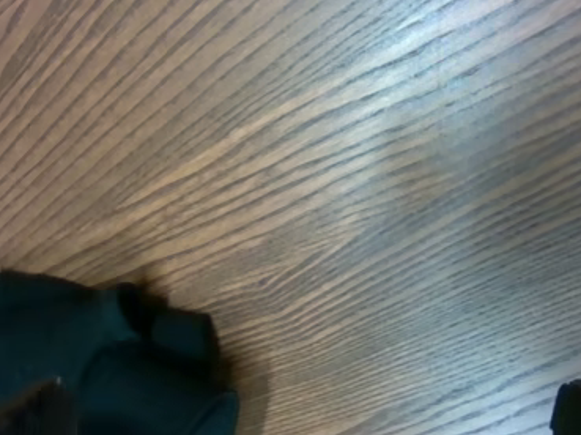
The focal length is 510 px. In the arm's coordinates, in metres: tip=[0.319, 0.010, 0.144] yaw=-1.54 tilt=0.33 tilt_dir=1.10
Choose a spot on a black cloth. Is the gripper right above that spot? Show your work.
Black cloth: at (131, 353)
Spot straight below the gripper: (410, 209)
Error right in the picture: about -0.137 m
Error up in the picture: about -0.081 m
Picture right, in the arm's axes = (cos(yaw), sin(yaw)) = (cos(-1.54), sin(-1.54)) = (0.031, -1.000)
Picture up, in the arm's axes = (-sin(yaw), cos(yaw)) = (1.000, 0.031)
Move = error right * picture right + error up * picture up = -0.137 * (0.031, -1.000) + (-0.081) * (1.000, 0.031) = (-0.085, 0.134) m
New position = tip + move = (0.319, 0.010) + (-0.085, 0.134) = (0.234, 0.144) m
Distance to move = sqrt((-0.085)^2 + 0.134^2) = 0.159 m
Lined up (within 0.02 m)? 0.159 >= 0.02, so no
